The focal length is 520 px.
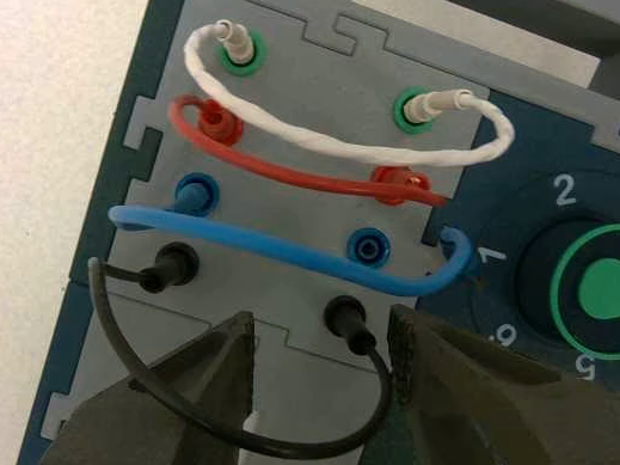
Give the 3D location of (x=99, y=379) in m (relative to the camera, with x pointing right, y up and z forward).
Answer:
(-0.069, -0.048, 0.166)

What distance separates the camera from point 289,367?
0.17 meters

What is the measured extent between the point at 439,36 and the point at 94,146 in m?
0.16

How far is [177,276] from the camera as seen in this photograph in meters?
0.15

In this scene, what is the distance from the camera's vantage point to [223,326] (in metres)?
0.12

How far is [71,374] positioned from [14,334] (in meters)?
0.10

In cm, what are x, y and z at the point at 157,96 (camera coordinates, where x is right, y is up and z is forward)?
(-4.7, 4.2, 15.8)

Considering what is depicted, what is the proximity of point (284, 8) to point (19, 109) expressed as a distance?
0.490 feet

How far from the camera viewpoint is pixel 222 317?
16.7 centimetres

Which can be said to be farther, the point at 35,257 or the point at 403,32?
the point at 35,257

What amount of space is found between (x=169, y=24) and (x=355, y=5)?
58 millimetres

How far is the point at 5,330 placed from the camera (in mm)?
245

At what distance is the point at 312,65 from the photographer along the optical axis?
16.2cm

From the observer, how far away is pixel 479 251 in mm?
174

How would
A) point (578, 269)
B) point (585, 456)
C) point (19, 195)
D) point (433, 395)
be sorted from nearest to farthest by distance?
1. point (585, 456)
2. point (433, 395)
3. point (578, 269)
4. point (19, 195)

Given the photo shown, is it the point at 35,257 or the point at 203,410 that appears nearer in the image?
the point at 203,410

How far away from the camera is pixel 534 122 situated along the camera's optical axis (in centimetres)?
17.1
